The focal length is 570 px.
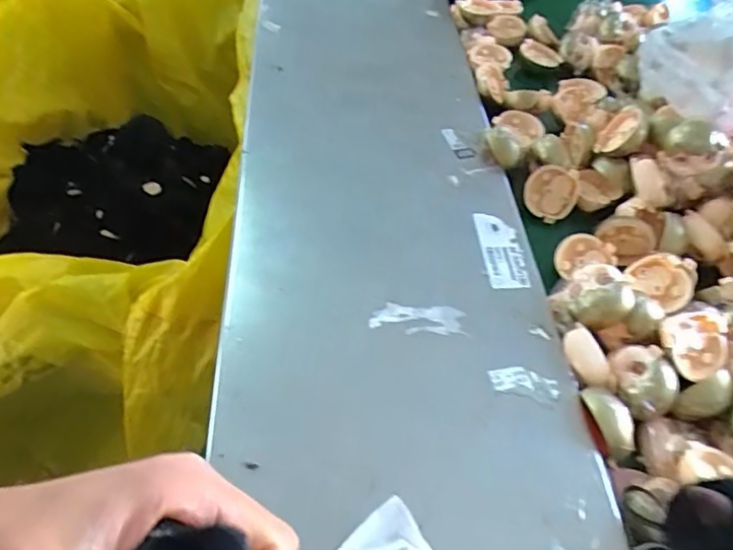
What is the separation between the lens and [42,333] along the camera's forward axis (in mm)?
591

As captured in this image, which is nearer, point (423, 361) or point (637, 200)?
point (423, 361)

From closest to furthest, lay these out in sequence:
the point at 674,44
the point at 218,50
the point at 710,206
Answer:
the point at 710,206
the point at 674,44
the point at 218,50

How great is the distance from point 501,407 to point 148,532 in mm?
236

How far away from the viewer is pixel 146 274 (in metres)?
0.641

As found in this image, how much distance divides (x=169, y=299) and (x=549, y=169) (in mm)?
378

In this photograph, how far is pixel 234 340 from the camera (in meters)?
0.395

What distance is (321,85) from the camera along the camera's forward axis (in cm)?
60.4

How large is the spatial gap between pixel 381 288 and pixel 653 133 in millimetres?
287

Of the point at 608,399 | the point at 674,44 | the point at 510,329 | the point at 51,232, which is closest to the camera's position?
the point at 608,399

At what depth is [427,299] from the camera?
0.425m

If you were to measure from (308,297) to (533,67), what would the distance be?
0.402 meters

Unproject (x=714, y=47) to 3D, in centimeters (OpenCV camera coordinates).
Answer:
(32.8, -21.5, 50.3)

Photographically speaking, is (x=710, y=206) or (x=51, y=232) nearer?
(x=710, y=206)

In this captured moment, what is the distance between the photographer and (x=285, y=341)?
1.312ft

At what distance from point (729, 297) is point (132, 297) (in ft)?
1.811

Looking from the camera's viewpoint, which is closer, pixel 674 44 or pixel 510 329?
pixel 510 329

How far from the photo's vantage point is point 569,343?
0.402 metres

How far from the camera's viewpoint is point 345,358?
0.395 metres

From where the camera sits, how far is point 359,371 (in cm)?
39.1

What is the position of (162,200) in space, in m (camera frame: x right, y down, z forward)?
(-0.297, -0.111, 0.853)

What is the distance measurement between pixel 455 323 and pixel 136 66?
31.46 inches

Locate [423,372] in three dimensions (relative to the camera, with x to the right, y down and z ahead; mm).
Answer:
(39, 66, 389)
